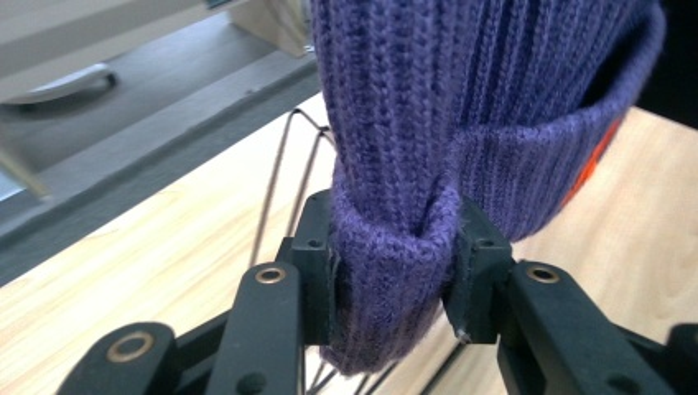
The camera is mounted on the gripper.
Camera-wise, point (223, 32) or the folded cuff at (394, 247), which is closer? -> The folded cuff at (394, 247).
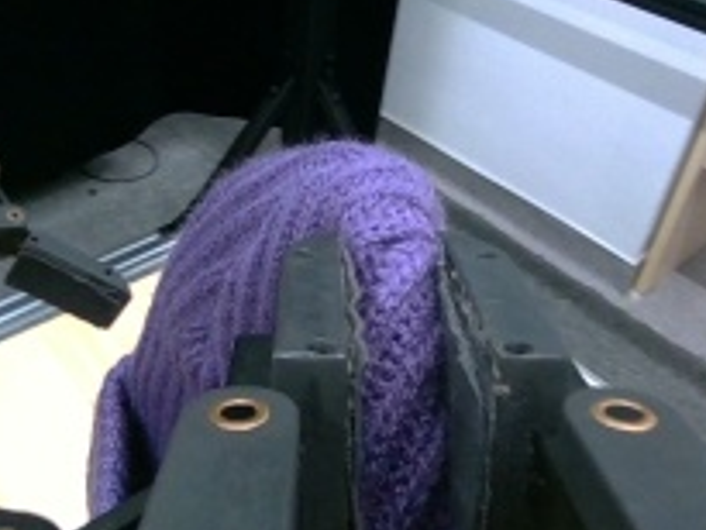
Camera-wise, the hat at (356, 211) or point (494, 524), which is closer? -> Point (494, 524).
